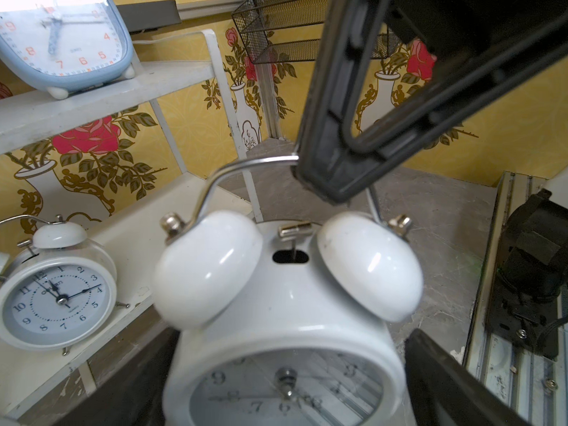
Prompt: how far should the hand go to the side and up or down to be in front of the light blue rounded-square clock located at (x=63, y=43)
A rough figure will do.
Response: left: 18 cm, then up: 11 cm

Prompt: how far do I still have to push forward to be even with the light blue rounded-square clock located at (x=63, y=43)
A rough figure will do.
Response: 16 cm

